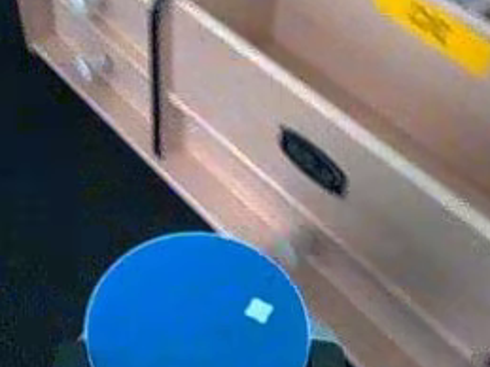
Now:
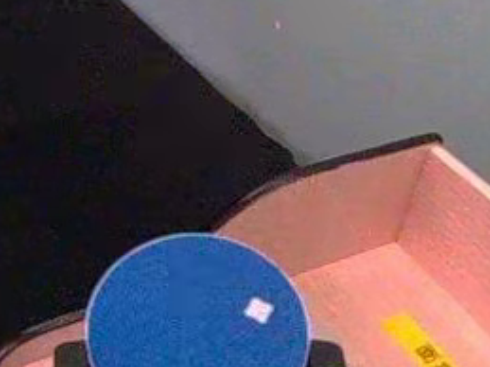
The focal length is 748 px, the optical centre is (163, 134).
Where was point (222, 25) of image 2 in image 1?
out of view
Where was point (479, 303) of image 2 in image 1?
out of view
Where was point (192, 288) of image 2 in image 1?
moved
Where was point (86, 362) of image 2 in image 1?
on the gripper
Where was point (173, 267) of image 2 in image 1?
on the gripper
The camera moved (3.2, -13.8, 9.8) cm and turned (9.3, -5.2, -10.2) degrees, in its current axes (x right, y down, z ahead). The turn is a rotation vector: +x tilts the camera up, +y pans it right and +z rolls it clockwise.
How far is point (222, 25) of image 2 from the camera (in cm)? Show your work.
Same point in image 1: out of view, so can't triangulate
Depth by eye ~ 56.9 cm
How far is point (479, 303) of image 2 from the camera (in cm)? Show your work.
Same point in image 1: out of view, so can't triangulate
Depth by eye ~ 29.2 cm
